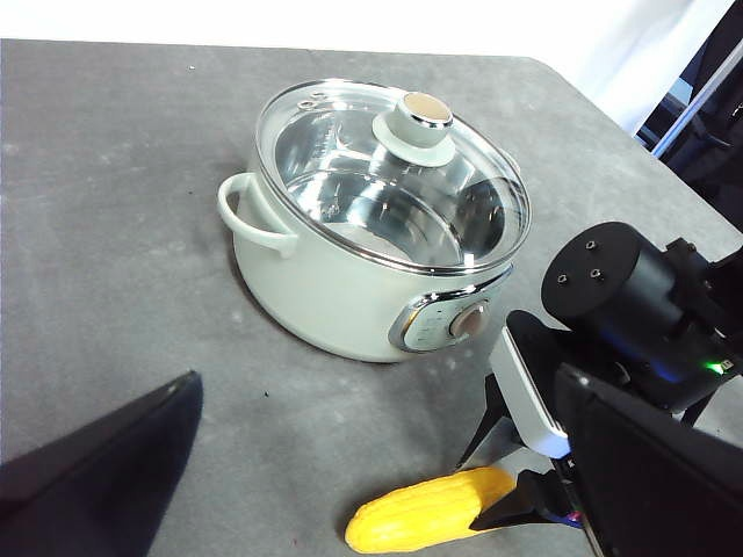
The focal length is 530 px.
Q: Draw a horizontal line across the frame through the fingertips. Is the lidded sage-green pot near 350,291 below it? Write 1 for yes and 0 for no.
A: 0
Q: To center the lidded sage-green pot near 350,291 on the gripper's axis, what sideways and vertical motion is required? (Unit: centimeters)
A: left: 2.2, down: 7.0
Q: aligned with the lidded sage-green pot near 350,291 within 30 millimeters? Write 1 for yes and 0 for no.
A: 0
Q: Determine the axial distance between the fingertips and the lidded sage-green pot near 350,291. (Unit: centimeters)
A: 23.9
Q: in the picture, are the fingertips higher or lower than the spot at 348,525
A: higher
